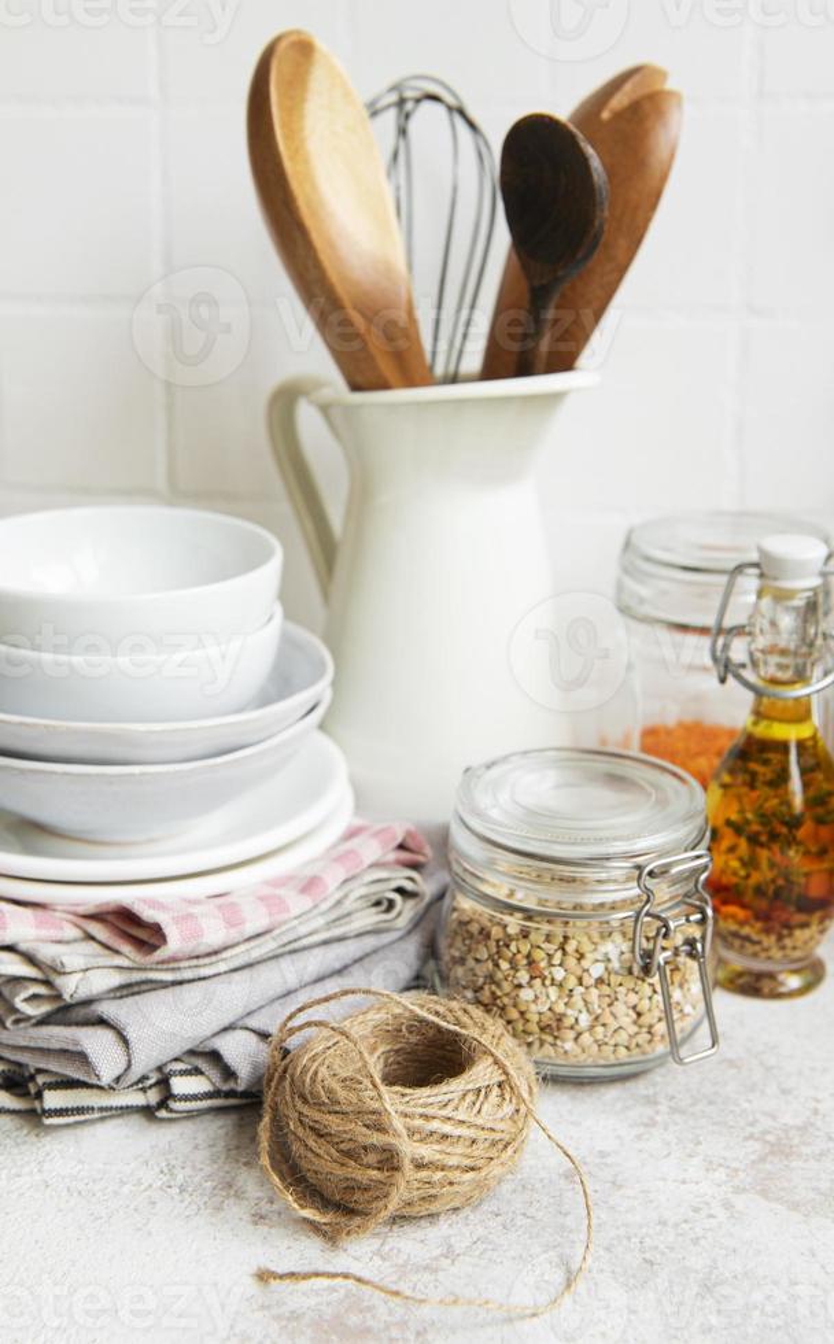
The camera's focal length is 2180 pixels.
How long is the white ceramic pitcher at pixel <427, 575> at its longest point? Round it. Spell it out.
Twenty centimetres
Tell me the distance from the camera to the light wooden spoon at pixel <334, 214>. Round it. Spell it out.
Ninety-seven centimetres
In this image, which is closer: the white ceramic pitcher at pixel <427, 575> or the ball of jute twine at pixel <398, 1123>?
The ball of jute twine
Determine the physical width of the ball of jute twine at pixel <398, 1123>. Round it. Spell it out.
Eleven centimetres
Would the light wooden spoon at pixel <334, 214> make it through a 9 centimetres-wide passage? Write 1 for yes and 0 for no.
1
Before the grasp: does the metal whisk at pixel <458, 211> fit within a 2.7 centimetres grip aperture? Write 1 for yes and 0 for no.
0
